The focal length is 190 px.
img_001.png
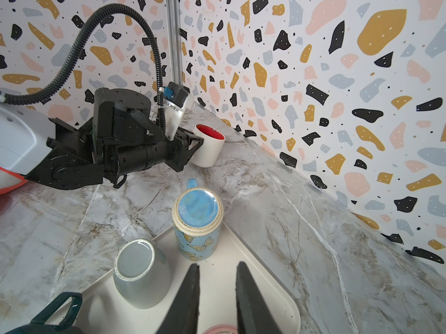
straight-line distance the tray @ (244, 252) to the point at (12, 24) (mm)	700
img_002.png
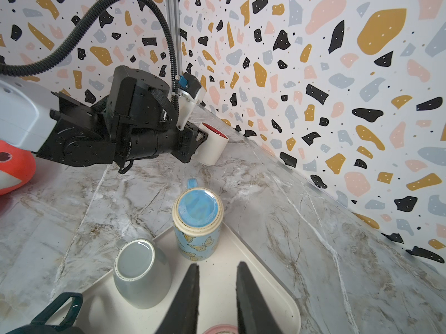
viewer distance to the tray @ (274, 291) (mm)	339
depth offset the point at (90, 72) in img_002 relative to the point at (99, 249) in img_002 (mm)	207
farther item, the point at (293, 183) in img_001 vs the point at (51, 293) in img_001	point at (293, 183) in img_001
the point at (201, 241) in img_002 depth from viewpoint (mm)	293
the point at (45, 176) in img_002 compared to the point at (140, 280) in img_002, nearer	point at (140, 280) in img_002
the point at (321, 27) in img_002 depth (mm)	379
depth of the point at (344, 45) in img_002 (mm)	366
